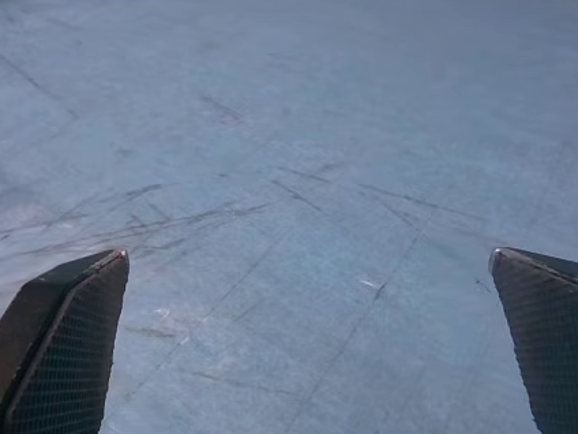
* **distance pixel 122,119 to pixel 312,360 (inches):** 5
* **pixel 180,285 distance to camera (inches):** 7
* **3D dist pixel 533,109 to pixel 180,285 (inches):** 8
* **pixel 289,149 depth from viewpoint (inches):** 9
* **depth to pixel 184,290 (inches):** 6
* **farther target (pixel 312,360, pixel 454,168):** pixel 454,168
